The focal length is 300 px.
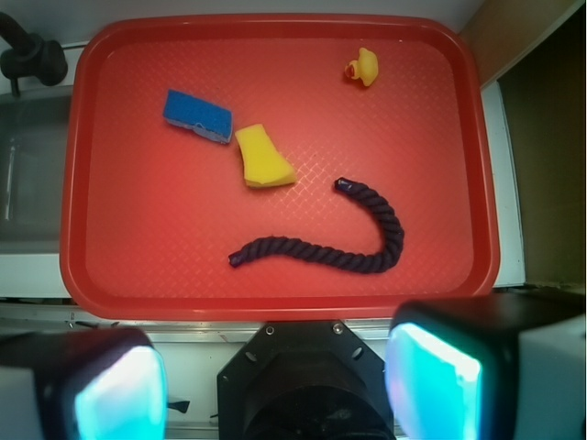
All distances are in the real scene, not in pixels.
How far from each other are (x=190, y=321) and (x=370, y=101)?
27.5cm

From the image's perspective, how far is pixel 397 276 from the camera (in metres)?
0.281

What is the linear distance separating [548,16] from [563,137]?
0.104 meters

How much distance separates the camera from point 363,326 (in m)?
0.280

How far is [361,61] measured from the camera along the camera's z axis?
28.3cm

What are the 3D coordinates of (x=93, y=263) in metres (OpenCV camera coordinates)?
(-0.176, 0.037, 0.279)

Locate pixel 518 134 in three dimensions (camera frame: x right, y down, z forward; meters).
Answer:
(0.247, -0.093, 0.292)

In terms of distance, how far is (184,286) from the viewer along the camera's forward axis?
278 millimetres

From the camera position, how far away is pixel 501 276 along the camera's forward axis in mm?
291

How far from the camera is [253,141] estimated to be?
0.263 metres

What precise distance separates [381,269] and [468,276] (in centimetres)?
9.2

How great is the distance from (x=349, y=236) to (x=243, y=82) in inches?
7.29

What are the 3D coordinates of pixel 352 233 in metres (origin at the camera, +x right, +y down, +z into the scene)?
(0.069, 0.008, 0.284)

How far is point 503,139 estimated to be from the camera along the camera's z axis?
0.304 meters

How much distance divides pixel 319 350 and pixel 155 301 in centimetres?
15.3

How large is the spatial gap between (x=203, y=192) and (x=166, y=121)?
8.2cm

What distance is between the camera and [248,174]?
0.261m

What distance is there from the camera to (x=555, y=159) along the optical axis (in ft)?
0.825
